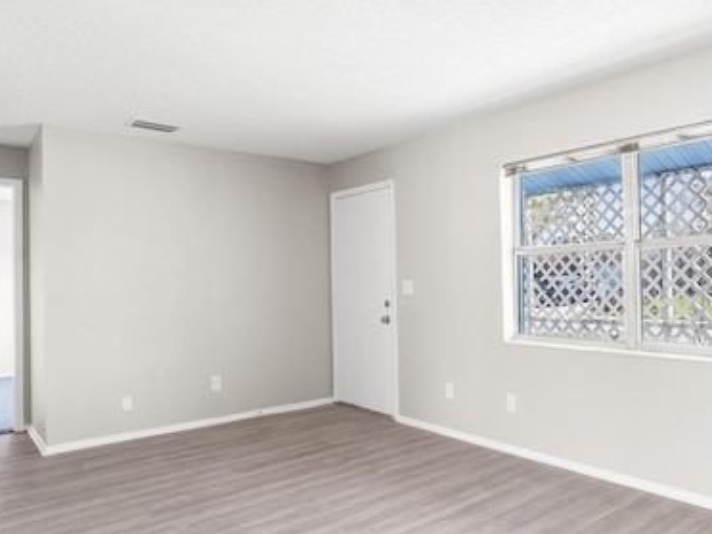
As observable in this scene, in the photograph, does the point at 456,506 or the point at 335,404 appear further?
the point at 335,404

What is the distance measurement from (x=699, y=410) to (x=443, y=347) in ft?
6.45

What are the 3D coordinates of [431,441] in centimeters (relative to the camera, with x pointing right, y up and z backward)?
(57, -127, -413)

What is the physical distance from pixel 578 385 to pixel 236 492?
2.08 m

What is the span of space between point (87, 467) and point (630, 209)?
377 centimetres

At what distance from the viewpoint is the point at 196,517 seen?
304cm

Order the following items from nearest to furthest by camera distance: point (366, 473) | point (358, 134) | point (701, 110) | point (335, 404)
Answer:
point (701, 110), point (366, 473), point (358, 134), point (335, 404)

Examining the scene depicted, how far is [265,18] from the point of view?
259cm

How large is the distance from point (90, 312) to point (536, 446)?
11.0 ft

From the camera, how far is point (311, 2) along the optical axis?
243 cm

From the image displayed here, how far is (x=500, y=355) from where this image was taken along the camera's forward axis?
3.81m

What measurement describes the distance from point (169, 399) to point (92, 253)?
1.26 meters

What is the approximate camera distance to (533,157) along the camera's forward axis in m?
3.57

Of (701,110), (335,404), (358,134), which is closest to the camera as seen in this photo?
(701,110)

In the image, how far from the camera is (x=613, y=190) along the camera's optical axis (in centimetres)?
322

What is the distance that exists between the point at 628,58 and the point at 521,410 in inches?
88.0

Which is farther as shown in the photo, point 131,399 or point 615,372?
point 131,399

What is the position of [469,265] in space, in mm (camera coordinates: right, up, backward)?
(837, 13, -4055)

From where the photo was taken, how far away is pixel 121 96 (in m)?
3.75

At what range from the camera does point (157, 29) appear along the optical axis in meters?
2.77

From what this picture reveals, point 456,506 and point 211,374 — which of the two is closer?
point 456,506

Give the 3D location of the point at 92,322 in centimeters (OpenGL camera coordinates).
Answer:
(-190, -41, -460)

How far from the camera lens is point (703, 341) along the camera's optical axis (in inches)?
108
